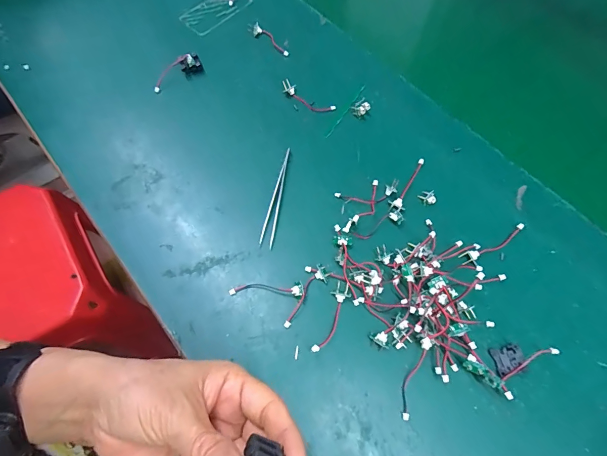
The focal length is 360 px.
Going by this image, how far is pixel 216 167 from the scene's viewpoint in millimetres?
346

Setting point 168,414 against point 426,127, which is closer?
point 168,414

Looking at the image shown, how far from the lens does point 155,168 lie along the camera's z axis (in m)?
0.348

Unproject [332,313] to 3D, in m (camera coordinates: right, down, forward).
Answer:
(0.024, 0.069, 0.288)

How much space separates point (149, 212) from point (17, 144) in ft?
4.373

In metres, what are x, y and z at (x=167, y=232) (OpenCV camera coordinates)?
(-0.123, 0.004, 0.318)

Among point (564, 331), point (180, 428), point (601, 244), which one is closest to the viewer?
point (180, 428)

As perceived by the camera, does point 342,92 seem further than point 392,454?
Yes

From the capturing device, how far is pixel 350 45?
42.8 centimetres

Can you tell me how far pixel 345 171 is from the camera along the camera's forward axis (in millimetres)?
353

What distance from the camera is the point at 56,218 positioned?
676 mm

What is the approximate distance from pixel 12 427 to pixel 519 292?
38.7cm

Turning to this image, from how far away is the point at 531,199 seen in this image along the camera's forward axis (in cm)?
34.4

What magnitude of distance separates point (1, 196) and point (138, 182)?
0.501 metres

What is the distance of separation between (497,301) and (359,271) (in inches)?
4.53

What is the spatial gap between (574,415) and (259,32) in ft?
1.583

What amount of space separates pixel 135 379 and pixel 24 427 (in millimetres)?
92

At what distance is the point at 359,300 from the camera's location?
29.2 cm

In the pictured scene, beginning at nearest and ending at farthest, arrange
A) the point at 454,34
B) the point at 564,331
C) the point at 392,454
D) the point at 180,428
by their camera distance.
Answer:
the point at 180,428, the point at 392,454, the point at 564,331, the point at 454,34

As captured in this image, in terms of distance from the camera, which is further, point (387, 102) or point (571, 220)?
point (387, 102)

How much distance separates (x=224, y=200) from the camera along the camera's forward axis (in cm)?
32.8

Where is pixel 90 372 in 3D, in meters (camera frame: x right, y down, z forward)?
(-0.136, 0.092, 0.222)

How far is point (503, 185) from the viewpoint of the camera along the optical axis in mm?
349
